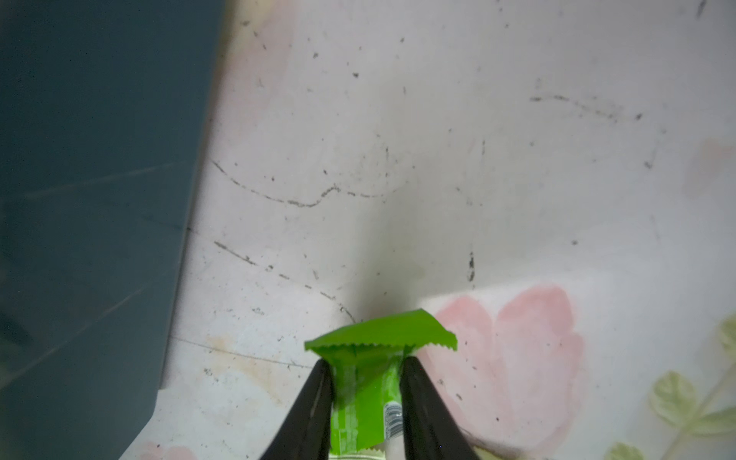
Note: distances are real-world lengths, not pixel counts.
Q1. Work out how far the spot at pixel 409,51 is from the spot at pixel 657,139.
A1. roughly 93 mm

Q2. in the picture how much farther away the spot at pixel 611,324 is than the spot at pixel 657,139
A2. roughly 22 mm

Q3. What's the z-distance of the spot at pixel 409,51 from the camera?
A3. roughly 90 mm

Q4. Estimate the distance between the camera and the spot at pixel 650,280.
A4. roughly 106 mm

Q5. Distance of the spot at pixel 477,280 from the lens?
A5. roughly 112 mm

